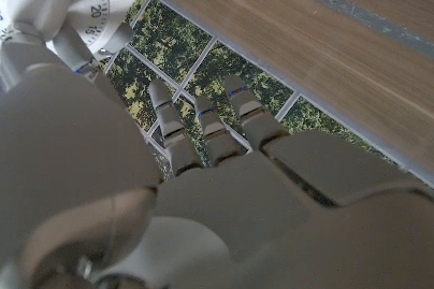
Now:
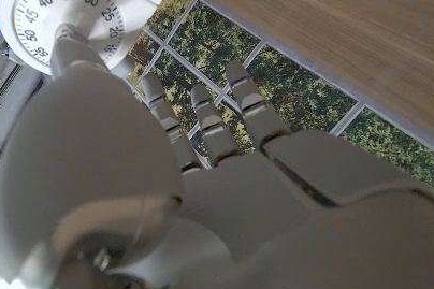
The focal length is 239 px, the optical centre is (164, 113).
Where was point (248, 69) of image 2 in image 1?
[202, 65]
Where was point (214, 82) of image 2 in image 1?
[172, 78]
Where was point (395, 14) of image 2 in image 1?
[310, 24]
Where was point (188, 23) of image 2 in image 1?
[144, 20]
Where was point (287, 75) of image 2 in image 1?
[236, 70]
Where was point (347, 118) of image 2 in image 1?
[286, 107]
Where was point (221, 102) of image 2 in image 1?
[180, 97]
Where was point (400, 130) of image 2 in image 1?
[326, 115]
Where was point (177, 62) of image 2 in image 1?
[136, 59]
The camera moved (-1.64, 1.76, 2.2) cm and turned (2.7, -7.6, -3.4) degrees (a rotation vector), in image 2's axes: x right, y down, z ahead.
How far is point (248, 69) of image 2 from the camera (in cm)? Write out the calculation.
Same point in image 1: (202, 65)
Lens distortion: small
With the camera's turn undone = (202, 65) rotated by (-2.7, 7.6, 3.4) degrees = (237, 79)
Parallax in x = 237 - 248 = -11 px
Pixels from centre = 237 - 164 = 73 px
Depth = (focal length × move right - pixels from centre × move ahead) / parallax = (239 × (-1.64) - 73 × 2.2) / (-11) = (-391.96 - 160.6) / (-11) = -552.56 / (-11) = 50.2 cm
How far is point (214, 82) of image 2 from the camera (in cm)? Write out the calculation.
Same point in image 1: (172, 78)
Lens distortion: small
With the camera's turn undone = (172, 78) rotated by (-2.7, 7.6, 3.4) degrees = (206, 91)
Parallax in y = 91 - 82 = 9 px, too small to triangulate
Estimated depth ≈ 53.5 cm
